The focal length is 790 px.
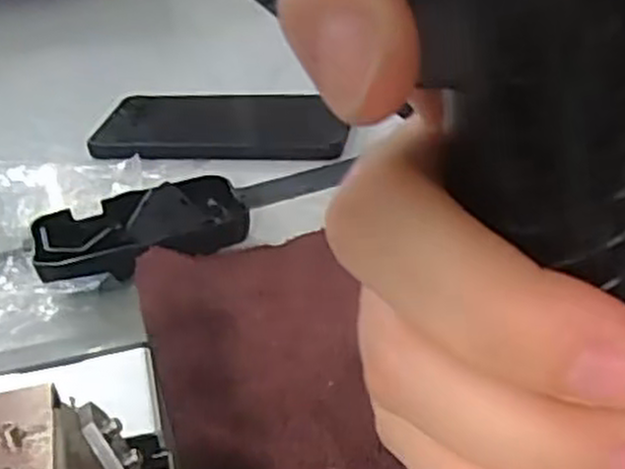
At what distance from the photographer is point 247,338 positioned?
35.7 cm

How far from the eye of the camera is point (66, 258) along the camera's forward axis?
1.282 ft

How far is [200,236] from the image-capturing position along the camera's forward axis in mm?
411

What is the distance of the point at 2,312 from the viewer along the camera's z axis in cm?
39.7

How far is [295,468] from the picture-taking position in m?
0.292

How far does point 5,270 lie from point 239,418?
0.182 metres

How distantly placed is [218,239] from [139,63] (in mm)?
382

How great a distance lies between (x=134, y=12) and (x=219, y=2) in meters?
0.080

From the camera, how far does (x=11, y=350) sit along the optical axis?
37.2 cm

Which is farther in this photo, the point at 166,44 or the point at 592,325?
the point at 166,44

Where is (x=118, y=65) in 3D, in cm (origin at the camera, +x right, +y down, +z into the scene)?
(-17.3, -14.8, 74.0)

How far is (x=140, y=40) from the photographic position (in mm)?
753

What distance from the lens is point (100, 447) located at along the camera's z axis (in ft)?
0.672

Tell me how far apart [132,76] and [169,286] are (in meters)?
0.408

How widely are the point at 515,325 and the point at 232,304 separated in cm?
28.3

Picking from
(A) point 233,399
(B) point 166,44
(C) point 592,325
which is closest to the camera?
(C) point 592,325

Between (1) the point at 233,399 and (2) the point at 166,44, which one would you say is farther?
(2) the point at 166,44

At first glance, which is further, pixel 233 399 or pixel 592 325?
pixel 233 399

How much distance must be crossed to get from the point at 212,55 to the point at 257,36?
0.045 metres

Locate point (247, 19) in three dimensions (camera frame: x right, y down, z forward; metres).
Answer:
(-0.059, -0.196, 0.770)

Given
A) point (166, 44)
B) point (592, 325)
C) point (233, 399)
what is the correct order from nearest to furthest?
point (592, 325)
point (233, 399)
point (166, 44)

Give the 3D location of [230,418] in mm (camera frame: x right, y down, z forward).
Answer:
(-33, 75, 314)

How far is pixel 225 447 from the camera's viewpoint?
0.981 ft
